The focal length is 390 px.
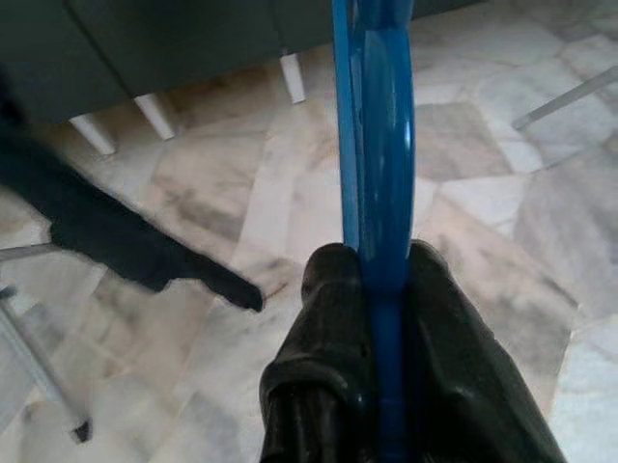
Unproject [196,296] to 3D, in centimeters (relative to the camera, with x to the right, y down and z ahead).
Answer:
(-24.7, 15.4, 83.8)

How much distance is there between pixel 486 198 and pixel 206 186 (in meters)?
0.671

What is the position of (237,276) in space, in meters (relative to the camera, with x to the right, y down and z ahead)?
(-0.105, 0.073, 0.555)

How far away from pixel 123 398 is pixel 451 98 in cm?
101.4

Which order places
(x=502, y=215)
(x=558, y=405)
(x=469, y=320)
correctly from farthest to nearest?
(x=502, y=215), (x=558, y=405), (x=469, y=320)

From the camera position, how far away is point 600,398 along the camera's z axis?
618mm

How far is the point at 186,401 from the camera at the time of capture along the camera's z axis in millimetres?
728

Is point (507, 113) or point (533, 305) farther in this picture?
point (507, 113)

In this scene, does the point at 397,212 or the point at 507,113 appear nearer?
the point at 397,212

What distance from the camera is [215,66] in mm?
879

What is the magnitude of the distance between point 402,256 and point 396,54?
34 millimetres

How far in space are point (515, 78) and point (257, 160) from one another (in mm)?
694

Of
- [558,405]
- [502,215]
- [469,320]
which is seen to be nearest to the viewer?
[469,320]

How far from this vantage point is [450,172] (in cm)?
88.4

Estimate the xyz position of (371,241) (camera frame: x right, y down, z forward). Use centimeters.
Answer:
(1.1, 0.3, 6.8)

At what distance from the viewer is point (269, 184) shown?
965 millimetres

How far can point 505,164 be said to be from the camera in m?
0.871

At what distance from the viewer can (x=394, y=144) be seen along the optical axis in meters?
0.062

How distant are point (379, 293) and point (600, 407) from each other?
751mm

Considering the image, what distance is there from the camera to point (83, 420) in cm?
73.0

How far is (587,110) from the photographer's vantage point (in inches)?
35.76

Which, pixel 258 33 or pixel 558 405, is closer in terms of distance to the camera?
pixel 558 405

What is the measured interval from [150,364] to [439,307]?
0.839m
